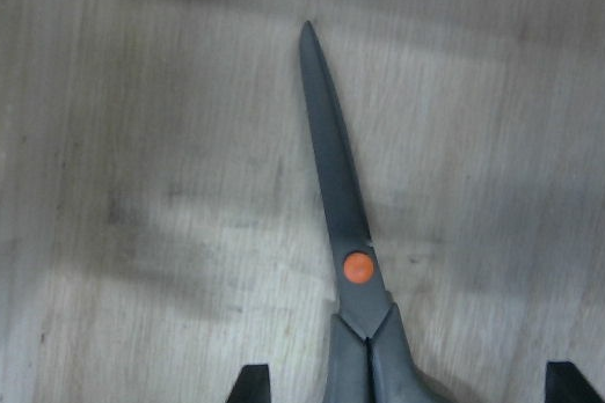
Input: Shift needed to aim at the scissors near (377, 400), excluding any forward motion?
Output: 0.8 centimeters left and 1.4 centimeters down
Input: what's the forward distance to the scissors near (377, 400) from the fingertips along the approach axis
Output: About 1.7 centimeters
